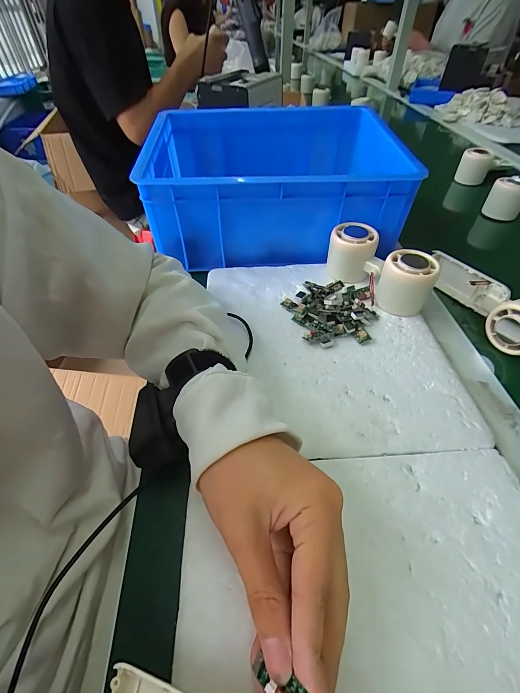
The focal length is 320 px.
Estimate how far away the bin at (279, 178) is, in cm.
47.8
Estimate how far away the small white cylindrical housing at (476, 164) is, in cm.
66.8
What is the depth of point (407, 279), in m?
0.34
